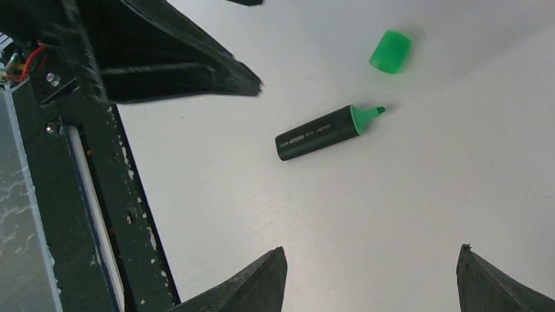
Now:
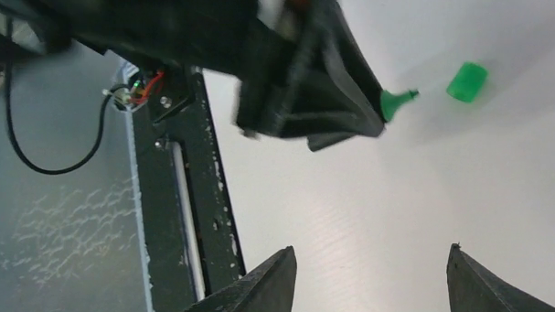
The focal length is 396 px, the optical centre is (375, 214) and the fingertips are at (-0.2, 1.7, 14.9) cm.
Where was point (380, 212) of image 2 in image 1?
[310, 195]
